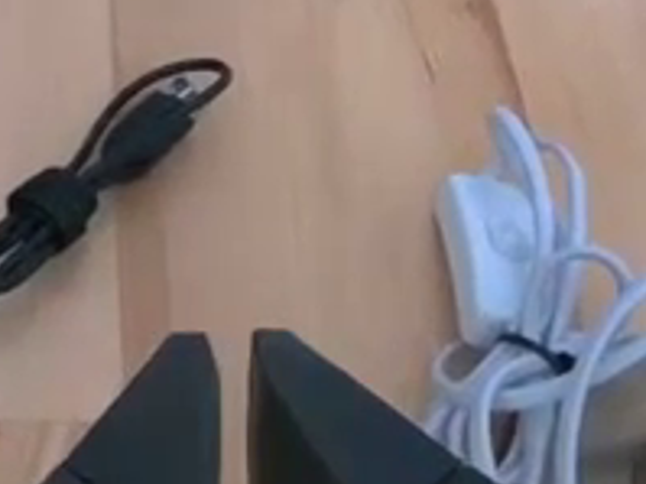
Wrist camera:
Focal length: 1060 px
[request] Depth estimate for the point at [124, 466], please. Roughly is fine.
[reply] Looks like 0.07 m.
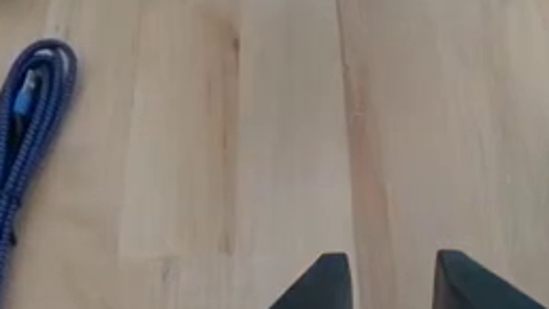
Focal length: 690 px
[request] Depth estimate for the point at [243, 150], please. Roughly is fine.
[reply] Looks like 0.29 m.
